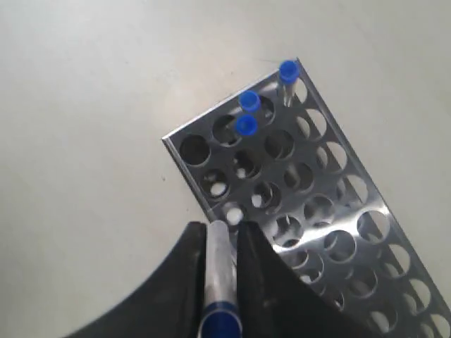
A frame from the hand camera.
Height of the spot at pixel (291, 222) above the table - 83 mm.
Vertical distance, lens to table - 320 mm.
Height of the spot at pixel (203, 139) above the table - 85 mm.
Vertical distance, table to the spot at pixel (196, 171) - 88 mm.
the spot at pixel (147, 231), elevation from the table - 0 mm.
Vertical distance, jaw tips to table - 198 mm.
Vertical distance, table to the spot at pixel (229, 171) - 87 mm.
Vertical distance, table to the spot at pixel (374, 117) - 0 mm.
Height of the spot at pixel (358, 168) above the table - 89 mm.
